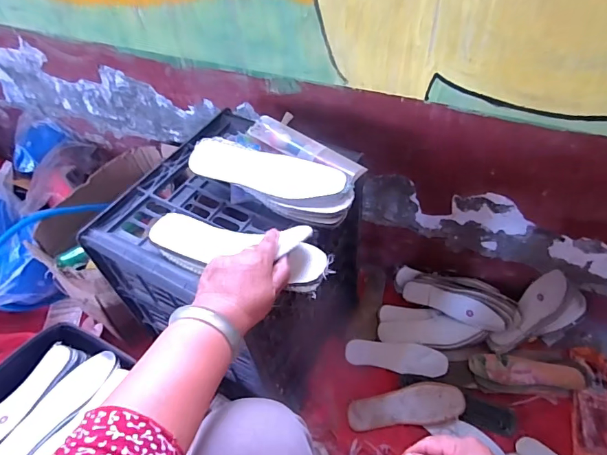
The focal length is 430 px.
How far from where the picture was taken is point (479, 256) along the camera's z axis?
928 millimetres

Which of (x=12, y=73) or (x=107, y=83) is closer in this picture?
(x=107, y=83)

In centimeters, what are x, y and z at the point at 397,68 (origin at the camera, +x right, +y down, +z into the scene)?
(15.3, -25.7, 67.9)

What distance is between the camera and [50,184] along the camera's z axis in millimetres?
1088

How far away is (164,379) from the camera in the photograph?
0.364 metres

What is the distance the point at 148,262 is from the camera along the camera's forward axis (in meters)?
0.557

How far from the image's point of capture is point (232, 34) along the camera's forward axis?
2.525ft

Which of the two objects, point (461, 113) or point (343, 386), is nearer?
point (461, 113)

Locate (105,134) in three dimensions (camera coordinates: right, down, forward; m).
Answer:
(-0.524, -0.248, 1.165)

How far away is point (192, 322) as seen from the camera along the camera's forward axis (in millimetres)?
411

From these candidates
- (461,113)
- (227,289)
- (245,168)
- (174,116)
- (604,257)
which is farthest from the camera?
(174,116)

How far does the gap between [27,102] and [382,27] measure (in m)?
1.033

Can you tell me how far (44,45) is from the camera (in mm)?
1004

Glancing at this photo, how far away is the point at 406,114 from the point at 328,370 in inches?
21.41

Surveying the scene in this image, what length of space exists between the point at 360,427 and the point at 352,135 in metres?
0.574

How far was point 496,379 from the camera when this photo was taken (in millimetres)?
858

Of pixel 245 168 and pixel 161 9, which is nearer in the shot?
pixel 245 168

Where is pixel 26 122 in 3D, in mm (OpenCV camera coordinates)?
(-753, -286, 1209)

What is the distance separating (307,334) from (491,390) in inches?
16.10

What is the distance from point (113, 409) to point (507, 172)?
2.235 ft

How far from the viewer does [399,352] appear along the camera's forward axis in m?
0.901

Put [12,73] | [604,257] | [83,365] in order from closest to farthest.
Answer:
[604,257] < [83,365] < [12,73]

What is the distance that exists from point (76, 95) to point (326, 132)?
0.676m
